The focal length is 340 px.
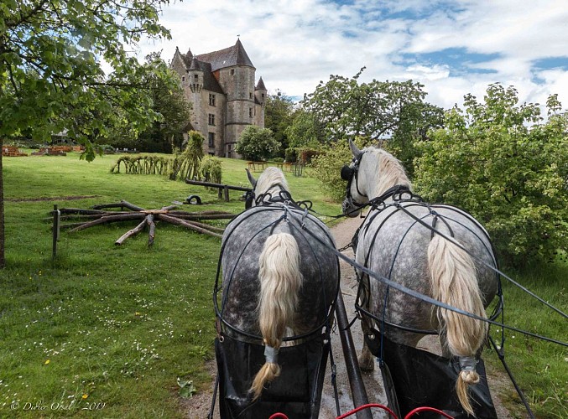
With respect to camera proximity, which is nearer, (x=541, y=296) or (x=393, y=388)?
(x=393, y=388)

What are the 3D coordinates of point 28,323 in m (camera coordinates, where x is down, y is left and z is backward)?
(1.59, 3.56, -4.77)

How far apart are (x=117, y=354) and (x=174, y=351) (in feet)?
2.25

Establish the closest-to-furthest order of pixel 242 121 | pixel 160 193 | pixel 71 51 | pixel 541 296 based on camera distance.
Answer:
pixel 71 51 → pixel 541 296 → pixel 160 193 → pixel 242 121

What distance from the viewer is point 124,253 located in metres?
8.05

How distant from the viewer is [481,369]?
2348mm

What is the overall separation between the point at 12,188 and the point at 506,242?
707 inches

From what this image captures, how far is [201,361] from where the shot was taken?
4352 mm

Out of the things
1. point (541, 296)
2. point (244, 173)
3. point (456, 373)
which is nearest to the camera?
point (456, 373)

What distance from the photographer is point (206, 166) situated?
17.8 meters

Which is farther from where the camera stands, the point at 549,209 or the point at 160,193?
the point at 160,193

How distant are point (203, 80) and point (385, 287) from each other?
57241 millimetres

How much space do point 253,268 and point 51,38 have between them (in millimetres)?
5000

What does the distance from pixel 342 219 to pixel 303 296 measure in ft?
39.3

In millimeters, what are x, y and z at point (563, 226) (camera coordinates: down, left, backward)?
(312, -5064, -6215)

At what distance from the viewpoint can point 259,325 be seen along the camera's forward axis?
250cm

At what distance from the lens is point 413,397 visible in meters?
2.40

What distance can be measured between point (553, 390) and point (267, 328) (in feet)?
11.8

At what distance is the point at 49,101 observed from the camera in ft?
16.6

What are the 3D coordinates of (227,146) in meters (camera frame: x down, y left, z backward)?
(-10.80, 9.59, -58.47)

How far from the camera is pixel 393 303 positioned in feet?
8.75

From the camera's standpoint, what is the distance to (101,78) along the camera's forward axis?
295 inches

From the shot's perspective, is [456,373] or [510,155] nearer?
[456,373]
